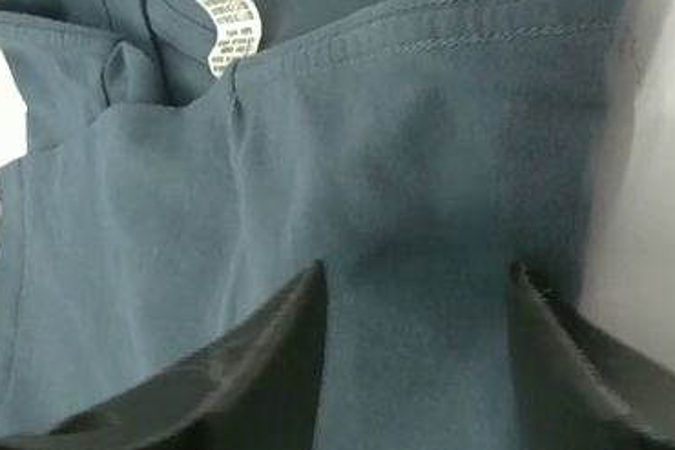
Question: Which side of the fingers is the small white tag at (236, 17) on, and how far over?
(A) right: 5 cm (B) left: 5 cm
Answer: (B) left: 5 cm

Question: What advance is still needed to bring the fingertips level with the small white tag at (236, 17)?
(A) 9 cm (B) 17 cm (C) 31 cm (D) 57 cm
Answer: (A) 9 cm

Question: What's the distance from the claw tips to the blue t-shirt at (402, 135)?
(A) 5 cm (B) 2 cm (C) 3 cm (D) 1 cm
Answer: (C) 3 cm

